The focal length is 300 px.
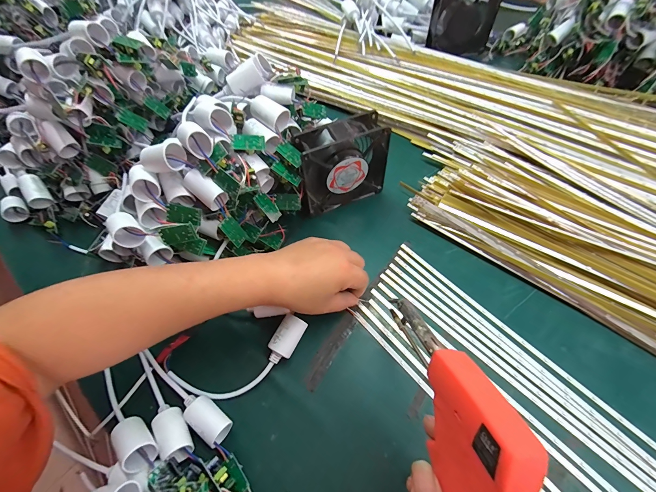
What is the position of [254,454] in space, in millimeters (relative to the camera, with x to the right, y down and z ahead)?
(-72, 206, 299)

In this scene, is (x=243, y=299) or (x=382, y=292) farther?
(x=382, y=292)

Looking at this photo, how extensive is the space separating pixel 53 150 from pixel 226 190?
301 millimetres

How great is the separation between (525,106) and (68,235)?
745 mm

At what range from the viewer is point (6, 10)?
515 mm

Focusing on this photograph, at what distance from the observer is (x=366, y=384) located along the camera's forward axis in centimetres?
32.5

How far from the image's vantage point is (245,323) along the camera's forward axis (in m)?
0.37

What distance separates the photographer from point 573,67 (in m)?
0.59

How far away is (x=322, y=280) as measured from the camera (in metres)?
0.30

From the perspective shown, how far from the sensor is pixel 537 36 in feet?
2.13

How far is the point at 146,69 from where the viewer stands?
0.44m

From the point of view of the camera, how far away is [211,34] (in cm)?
67.4

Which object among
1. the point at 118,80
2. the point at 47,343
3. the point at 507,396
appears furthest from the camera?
the point at 118,80

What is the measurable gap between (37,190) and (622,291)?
0.76 metres

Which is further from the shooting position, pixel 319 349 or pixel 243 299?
pixel 319 349

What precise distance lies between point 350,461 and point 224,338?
0.19m

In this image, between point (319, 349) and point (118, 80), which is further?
point (118, 80)

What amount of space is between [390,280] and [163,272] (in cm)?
25.5

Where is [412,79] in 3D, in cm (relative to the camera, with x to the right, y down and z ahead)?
(15.2, -29.9, 54.5)

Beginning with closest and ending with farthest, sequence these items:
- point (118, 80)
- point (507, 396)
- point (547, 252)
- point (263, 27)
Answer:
1. point (507, 396)
2. point (547, 252)
3. point (118, 80)
4. point (263, 27)

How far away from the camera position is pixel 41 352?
23.6 cm

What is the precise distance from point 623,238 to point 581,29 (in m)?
0.44

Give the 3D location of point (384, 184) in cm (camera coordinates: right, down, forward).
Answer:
(8.8, -9.5, 46.9)
